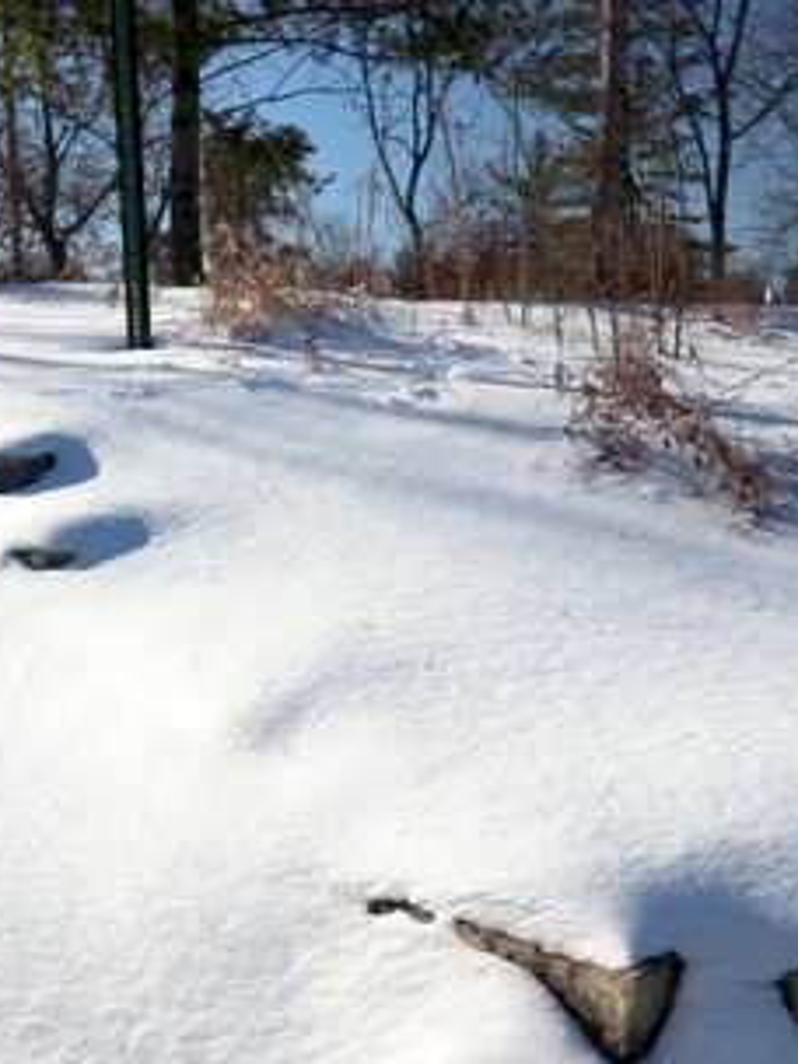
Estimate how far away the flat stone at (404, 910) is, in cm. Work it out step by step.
Edges: (364, 904), (436, 914)
True size ~ 7.9 cm
Size in the image = sqrt((436 - 364)**2 + (914 - 904)**2) = 73 px
Focal length ~ 1130 px
Distance from the camera = focal length * true size / size in the image = 1130 * 7.9 / 73 = 122.3 cm
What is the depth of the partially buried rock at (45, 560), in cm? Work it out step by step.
Edges: (2, 558), (77, 558)
True size ~ 13.2 cm
Size in the image = 77 - 2 = 75 px
Distance from the camera = focal length * true size / size in the image = 1130 * 13.2 / 75 = 198.9 cm
